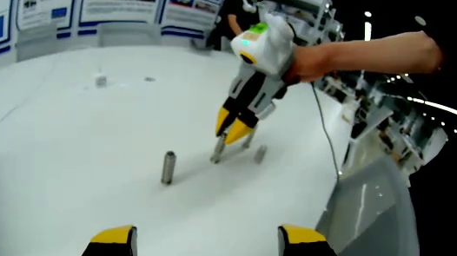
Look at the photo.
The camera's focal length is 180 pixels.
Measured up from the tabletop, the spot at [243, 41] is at 20.8 cm.
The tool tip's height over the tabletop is 10.6 cm.
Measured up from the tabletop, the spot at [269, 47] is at 21.2 cm.
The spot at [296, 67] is 20.0 cm above the tabletop.
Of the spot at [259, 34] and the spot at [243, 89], the spot at [259, 34] is higher.
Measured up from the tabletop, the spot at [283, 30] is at 24.0 cm.
